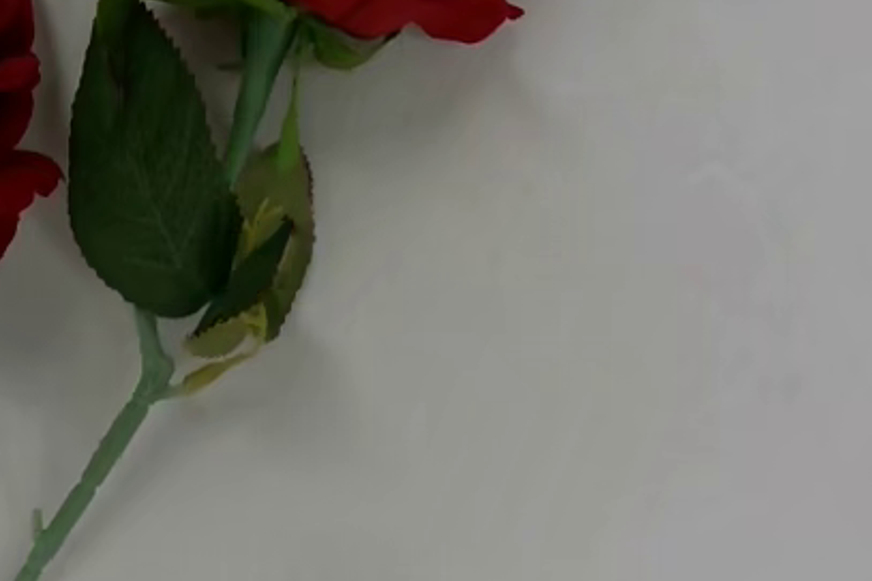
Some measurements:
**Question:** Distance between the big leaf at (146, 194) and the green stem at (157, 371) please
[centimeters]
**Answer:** about 5.0 centimeters

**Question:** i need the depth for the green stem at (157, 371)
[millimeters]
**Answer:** about 204 millimeters

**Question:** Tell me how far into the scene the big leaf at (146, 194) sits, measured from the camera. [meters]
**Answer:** about 0.168 meters

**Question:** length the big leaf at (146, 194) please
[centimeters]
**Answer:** about 5.9 centimeters

